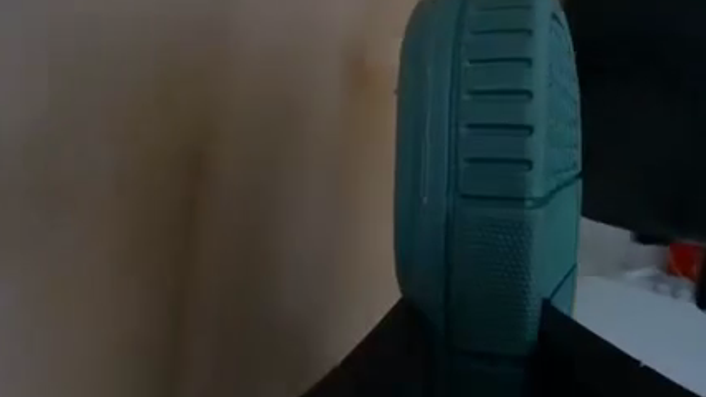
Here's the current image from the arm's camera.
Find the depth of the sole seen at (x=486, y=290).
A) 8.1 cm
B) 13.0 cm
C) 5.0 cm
A)
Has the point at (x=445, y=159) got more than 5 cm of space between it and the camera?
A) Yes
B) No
A)
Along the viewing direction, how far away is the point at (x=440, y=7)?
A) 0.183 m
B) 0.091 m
B)
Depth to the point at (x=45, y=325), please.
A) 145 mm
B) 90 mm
A)
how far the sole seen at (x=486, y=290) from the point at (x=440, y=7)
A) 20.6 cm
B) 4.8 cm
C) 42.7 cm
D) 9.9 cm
B)
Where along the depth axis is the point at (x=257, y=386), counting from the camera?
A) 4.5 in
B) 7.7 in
B)
